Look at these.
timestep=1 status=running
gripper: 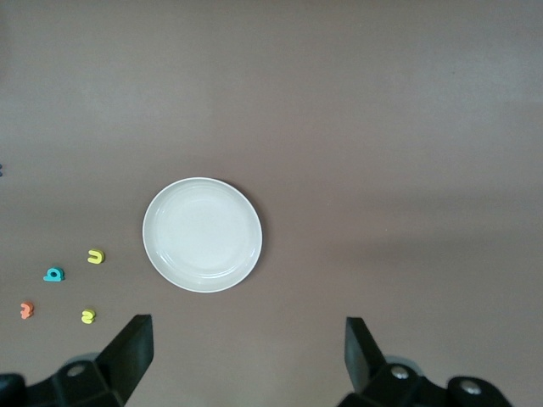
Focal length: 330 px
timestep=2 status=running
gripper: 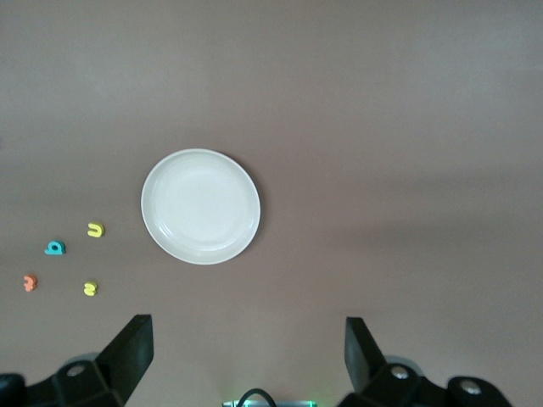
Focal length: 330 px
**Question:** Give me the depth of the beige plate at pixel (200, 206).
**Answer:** Close to 563 mm.

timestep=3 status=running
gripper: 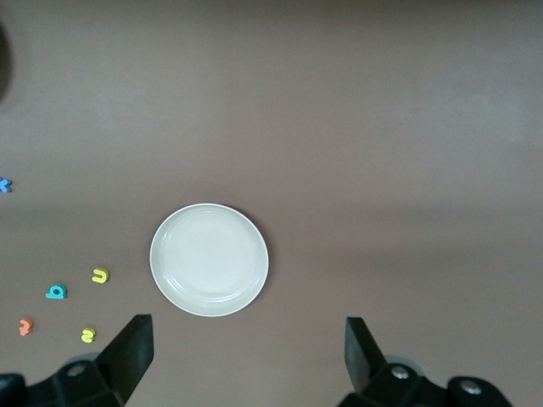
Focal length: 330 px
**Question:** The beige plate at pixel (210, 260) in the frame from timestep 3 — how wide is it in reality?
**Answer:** I'd say 200 mm.

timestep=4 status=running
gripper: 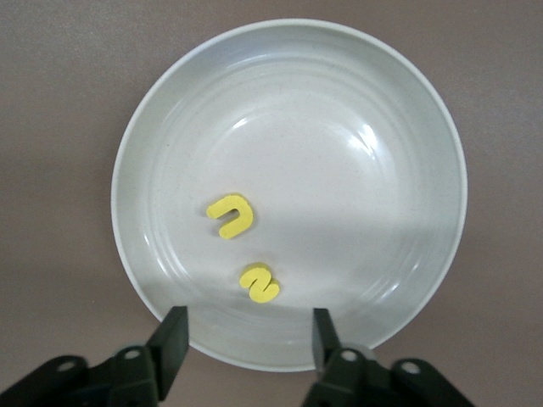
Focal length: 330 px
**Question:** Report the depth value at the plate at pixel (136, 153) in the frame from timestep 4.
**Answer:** Maybe 173 mm.

